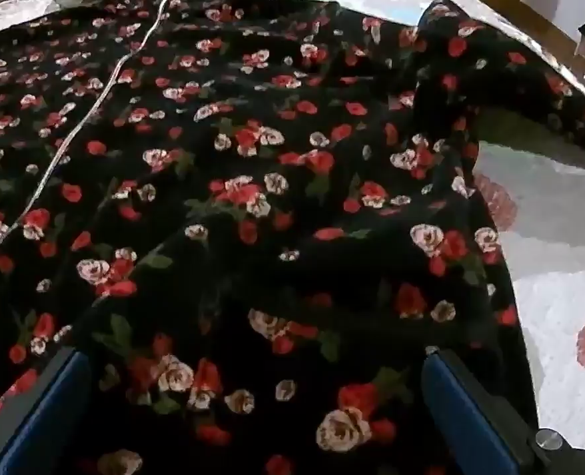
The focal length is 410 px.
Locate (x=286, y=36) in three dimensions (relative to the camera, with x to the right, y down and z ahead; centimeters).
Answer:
(-0.3, -17.8, 33.2)

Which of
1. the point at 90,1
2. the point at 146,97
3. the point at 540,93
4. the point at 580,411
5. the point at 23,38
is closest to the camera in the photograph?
the point at 580,411

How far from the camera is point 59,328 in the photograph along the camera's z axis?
0.15 meters

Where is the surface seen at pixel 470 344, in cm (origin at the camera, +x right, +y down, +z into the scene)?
(7.4, 4.4, 15.5)

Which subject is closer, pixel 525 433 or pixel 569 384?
pixel 525 433

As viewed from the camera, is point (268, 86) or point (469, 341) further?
point (268, 86)

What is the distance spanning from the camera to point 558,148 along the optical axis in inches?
10.68

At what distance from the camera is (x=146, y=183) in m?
0.21

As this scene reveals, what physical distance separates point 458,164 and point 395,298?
0.09 metres

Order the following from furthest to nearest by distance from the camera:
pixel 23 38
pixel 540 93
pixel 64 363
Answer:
1. pixel 23 38
2. pixel 540 93
3. pixel 64 363

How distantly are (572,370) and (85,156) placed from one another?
29.7 cm

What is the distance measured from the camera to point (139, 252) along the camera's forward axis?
7.19 inches

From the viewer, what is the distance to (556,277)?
19.6cm

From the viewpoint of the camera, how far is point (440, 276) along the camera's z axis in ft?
0.56

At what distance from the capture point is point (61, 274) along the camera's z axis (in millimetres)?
167

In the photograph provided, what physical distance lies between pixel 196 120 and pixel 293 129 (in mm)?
62

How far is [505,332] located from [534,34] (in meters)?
3.03

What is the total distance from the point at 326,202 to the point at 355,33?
0.594 ft

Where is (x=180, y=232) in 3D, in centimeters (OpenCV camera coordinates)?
(-4.6, -0.2, 16.4)

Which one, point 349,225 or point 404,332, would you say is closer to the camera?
point 404,332

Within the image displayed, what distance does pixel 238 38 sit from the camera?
1.099ft

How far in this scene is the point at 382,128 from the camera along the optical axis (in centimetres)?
23.1

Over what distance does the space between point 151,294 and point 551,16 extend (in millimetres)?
3196
